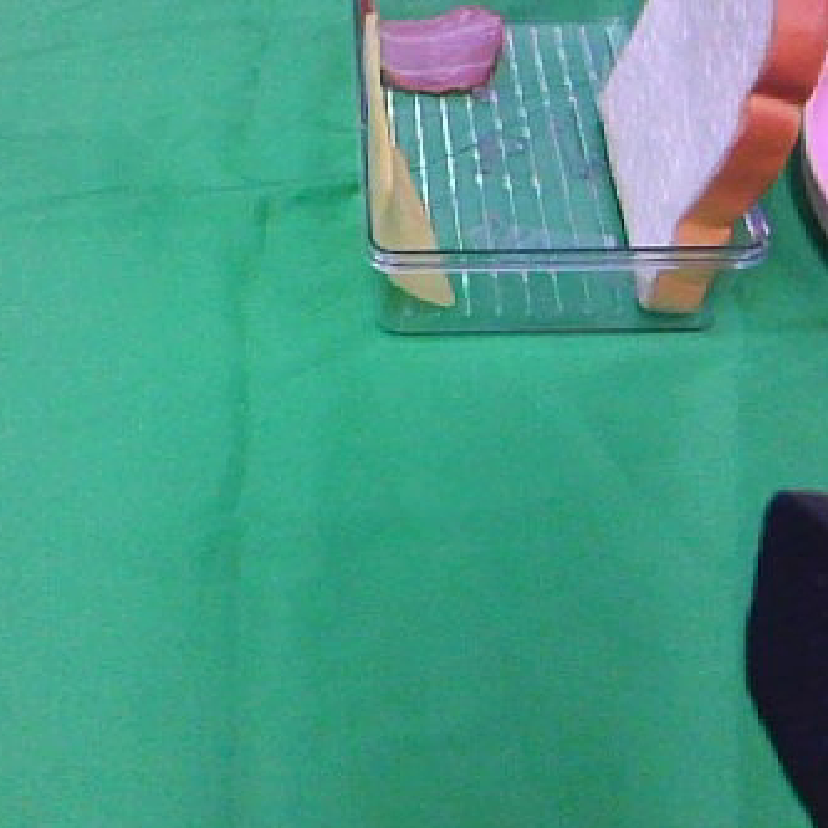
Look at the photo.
measured fingertip distance to the bread slice @ x=717, y=68 (metres):
0.323
